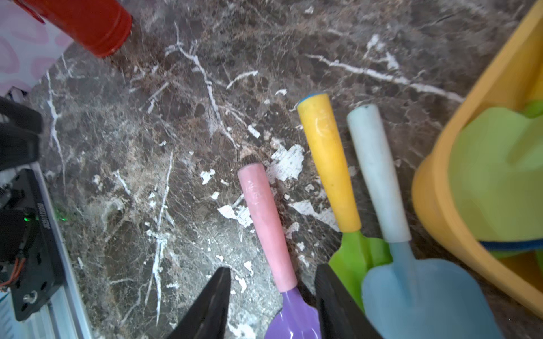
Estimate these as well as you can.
[request] aim check on the pink handle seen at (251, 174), tolerance 5 cm
[reply] Yes.
[request] Give me the in-plane correction for aiming the gripper at the shovel seen at (423, 298). Reply in plain English.
[reply] Along its own axes, the gripper should go toward the shovel seen at (423, 298) by 10.5 cm to the right and 4.4 cm down.
[request] The distance from the gripper fingertips to the red pencil cup is what? Reply in plain English.
[reply] The red pencil cup sits 41.0 cm from the gripper's fingertips.
[request] How far forward must the end effector still travel before its fingertips draw level with the pink handle? Reply in plain English.
[reply] The along-axis distance from the fingertips to the pink handle works out to 8.3 cm.
